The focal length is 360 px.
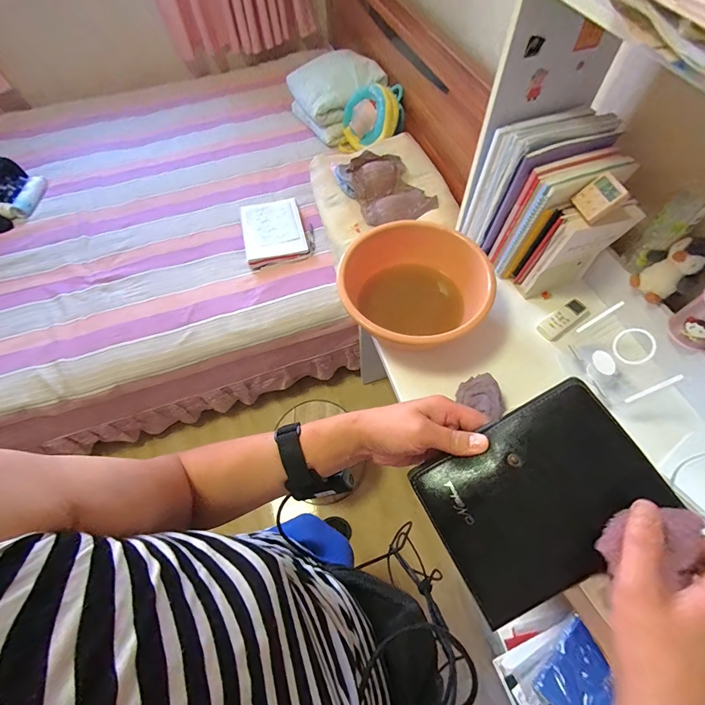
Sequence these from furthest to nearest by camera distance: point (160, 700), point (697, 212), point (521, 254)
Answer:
point (521, 254), point (697, 212), point (160, 700)

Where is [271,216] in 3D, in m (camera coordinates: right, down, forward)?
(-0.305, -0.512, 1.335)

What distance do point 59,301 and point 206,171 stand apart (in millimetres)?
814

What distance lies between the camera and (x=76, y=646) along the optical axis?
0.15m

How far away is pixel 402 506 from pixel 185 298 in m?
1.06

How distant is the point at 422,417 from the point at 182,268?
1253 millimetres

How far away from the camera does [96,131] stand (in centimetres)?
181.8

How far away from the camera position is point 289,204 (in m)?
1.36

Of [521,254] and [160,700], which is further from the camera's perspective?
[521,254]

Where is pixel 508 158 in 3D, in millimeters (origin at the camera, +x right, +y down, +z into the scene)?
(299, -371, 681)

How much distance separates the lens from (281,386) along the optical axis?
1423mm

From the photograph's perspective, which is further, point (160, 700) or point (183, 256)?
point (183, 256)

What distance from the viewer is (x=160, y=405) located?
127.2 cm

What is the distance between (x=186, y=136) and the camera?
1705mm

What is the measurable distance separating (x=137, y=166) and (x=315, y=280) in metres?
1.14

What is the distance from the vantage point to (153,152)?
1730 mm

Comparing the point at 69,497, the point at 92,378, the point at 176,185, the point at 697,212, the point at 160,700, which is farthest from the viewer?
the point at 176,185

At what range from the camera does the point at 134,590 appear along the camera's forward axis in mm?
182

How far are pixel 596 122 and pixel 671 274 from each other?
1.035ft

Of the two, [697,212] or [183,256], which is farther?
[183,256]

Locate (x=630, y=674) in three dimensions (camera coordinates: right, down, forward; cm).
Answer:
(17.5, 20.3, 22.4)

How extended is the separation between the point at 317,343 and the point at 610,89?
1.00 meters

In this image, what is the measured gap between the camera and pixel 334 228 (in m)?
1.25
